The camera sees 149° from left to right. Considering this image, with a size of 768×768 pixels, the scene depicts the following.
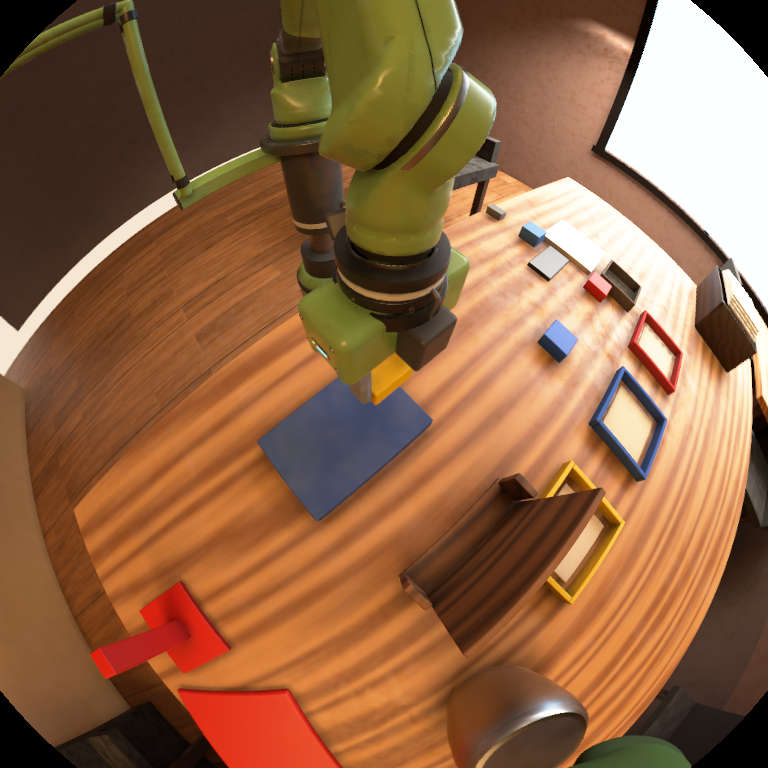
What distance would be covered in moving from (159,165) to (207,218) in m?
1.22

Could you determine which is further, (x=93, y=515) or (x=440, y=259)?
(x=93, y=515)

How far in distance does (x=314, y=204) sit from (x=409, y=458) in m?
0.46

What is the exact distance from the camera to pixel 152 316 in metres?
1.34

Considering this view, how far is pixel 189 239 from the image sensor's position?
163.6 centimetres

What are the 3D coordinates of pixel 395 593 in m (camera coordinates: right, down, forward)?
(0.013, 0.240, 0.281)

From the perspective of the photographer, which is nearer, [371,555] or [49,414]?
[371,555]

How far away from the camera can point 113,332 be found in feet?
4.27

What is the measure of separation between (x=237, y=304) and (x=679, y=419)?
173.9 cm

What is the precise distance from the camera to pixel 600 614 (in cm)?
24.9

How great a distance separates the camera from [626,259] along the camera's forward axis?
561 millimetres

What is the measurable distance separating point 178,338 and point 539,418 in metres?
1.60

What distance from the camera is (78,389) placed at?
1.13 meters

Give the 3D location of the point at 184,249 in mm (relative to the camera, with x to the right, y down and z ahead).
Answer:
(-1390, -937, 1589)

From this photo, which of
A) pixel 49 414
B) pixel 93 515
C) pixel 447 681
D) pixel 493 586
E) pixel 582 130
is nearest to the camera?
pixel 493 586

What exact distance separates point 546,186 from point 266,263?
4.685 feet

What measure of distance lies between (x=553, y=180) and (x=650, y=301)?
86.16 inches

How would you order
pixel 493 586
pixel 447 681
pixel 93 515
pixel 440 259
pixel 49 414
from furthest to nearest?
pixel 49 414 > pixel 93 515 > pixel 447 681 > pixel 493 586 > pixel 440 259

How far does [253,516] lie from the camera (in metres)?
0.31

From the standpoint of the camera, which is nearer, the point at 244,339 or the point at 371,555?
the point at 371,555

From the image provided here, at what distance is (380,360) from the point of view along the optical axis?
19.1 centimetres

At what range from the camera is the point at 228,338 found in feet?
4.20

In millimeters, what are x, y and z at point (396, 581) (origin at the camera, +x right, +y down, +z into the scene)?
(14, 226, 287)
